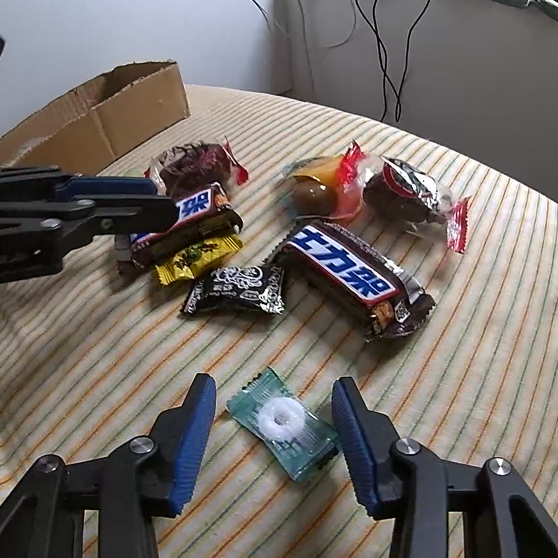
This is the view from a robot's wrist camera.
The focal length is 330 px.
Suppose the image is cut in two down the middle and only the left piece is saved. Is the part of the cardboard box at (85, 129) in the saved piece?
Yes
Suppose a toy car drives from the striped cloth at (76, 383) straight to the photo's right side. Does it have to cross the middle of the photo?
Yes
Panning which way, right or left, would bring the cardboard box at (85, 129) through the centre of the view before it exits?
Left
